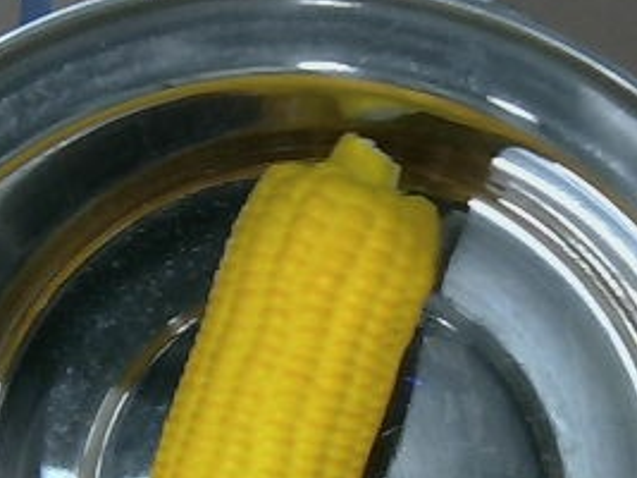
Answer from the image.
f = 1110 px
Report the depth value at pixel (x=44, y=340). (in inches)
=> ~11.8 inches
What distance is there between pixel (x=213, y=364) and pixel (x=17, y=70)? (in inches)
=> ~3.2 inches
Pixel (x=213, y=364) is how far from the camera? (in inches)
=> ~10.5 inches
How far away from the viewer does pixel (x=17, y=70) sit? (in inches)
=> ~9.3 inches
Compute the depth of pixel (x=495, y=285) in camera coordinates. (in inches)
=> ~11.9 inches
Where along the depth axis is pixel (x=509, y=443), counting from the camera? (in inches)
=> ~12.1 inches
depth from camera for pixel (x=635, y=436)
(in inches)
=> ~11.2 inches
